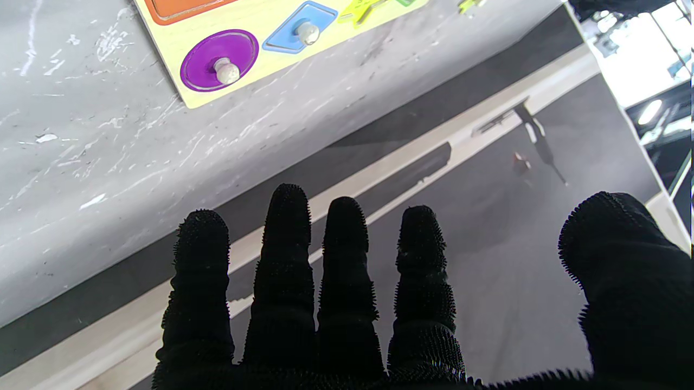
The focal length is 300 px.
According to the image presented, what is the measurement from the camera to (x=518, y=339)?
64.6 cm

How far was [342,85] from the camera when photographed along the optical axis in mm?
341

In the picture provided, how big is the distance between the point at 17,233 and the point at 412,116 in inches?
24.28

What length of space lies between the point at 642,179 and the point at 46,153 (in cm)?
130.4

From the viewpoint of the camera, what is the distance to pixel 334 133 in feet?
1.693

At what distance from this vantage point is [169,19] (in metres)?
0.128

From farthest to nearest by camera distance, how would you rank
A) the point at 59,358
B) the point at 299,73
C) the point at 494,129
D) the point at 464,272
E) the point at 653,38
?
the point at 653,38 → the point at 494,129 → the point at 464,272 → the point at 59,358 → the point at 299,73

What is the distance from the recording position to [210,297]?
89 mm

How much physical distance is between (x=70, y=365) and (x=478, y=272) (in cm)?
69.6

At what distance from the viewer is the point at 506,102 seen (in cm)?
75.1

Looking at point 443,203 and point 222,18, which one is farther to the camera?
point 443,203

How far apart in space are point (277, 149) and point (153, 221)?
0.583ft

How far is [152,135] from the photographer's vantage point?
0.669 feet

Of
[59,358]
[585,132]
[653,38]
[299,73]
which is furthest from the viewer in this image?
[653,38]

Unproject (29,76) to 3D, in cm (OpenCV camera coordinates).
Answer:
(-12.6, -4.9, 11.7)

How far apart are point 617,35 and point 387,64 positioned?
391.8cm

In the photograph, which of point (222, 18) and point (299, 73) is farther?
point (299, 73)

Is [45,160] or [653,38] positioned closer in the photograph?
[45,160]

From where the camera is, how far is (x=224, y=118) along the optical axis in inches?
9.63

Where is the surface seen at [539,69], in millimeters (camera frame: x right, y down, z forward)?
(545, -358, 815)

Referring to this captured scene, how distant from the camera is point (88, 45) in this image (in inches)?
4.75

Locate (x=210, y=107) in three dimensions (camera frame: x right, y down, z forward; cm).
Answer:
(-9.7, -6.7, 21.7)

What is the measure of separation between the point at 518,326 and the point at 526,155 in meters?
0.412
